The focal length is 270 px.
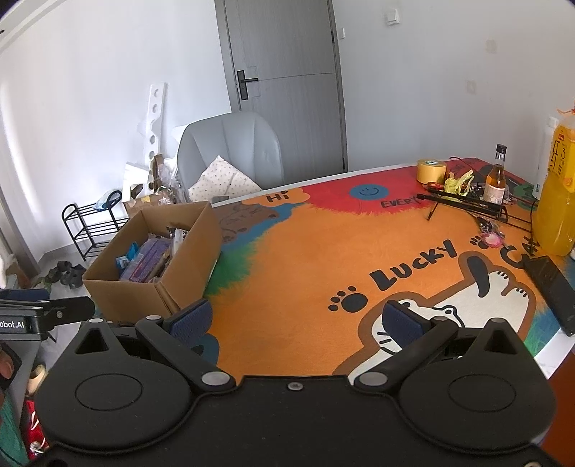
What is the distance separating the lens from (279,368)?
0.29 meters

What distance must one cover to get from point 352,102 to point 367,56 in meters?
0.46

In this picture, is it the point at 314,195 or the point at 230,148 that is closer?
the point at 314,195

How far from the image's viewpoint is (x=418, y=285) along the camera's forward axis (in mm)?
362

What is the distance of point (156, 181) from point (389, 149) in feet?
5.21

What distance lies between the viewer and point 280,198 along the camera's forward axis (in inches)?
25.87

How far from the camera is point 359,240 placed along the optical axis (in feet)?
1.55

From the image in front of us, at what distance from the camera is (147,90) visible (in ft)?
5.14

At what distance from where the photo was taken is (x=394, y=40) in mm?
1063

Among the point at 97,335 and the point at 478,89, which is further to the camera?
the point at 478,89

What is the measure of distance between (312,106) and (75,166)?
206.7 cm

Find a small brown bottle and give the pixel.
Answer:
(497,178)

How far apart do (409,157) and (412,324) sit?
1.44 meters

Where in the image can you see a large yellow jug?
(555, 201)

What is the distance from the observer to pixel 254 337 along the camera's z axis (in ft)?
1.07

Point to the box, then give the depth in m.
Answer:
[151, 259], 0.389 m

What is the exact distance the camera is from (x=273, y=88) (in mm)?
1820

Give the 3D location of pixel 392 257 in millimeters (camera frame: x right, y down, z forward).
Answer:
(161, 33, 421)

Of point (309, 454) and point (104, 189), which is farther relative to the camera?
point (104, 189)

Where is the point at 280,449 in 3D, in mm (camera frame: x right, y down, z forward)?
(-3, 38, 37)
